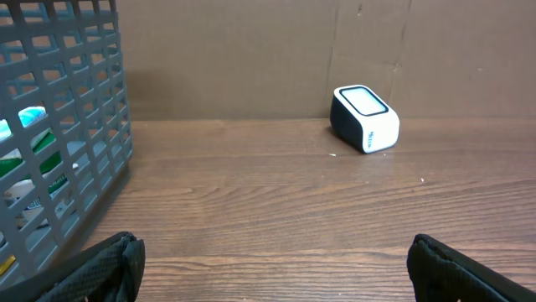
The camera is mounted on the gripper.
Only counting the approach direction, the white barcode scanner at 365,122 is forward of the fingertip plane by 0.372 m.
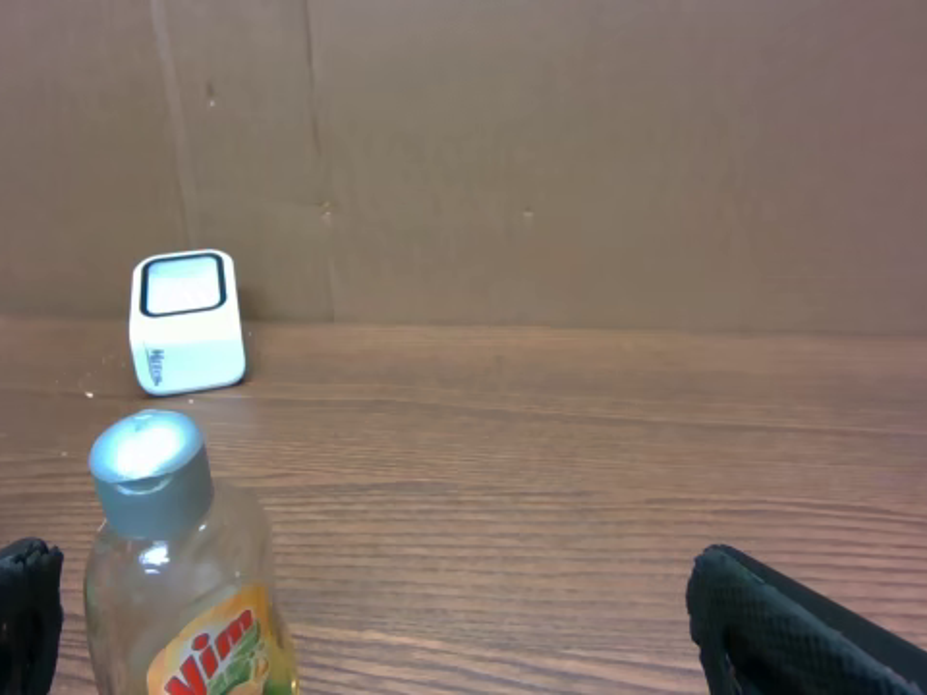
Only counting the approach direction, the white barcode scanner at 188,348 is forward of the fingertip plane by 0.391 m.
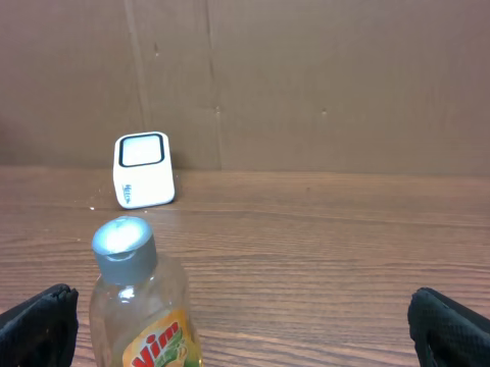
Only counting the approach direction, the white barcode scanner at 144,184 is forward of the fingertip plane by 0.391 m.
